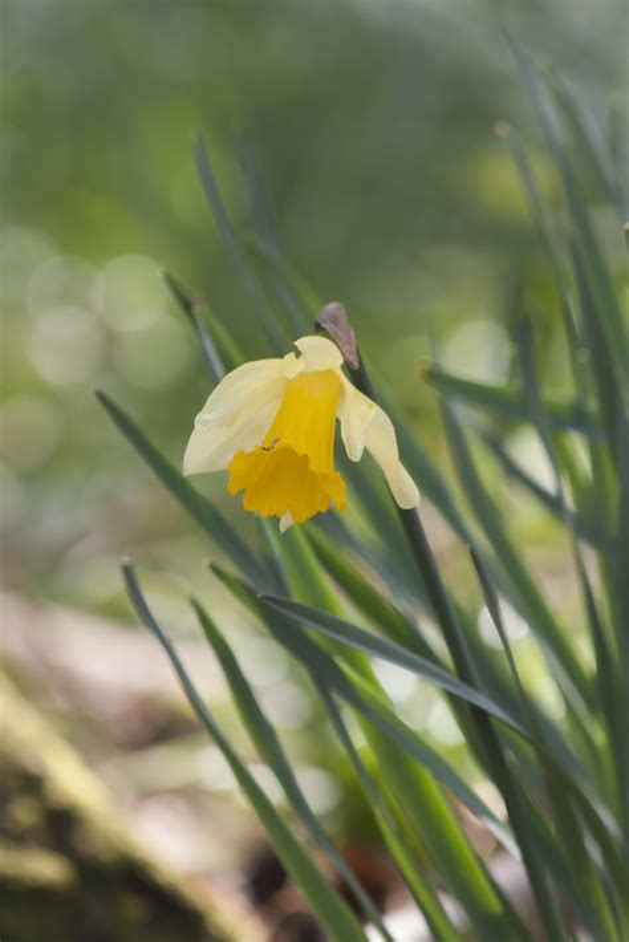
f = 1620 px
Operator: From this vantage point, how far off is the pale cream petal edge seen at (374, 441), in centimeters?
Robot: 39.9
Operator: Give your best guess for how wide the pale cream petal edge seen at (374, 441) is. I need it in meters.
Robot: 0.013
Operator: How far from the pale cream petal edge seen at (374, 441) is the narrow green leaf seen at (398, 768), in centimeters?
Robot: 11.7
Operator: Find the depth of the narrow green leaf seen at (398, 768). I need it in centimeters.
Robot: 46.9
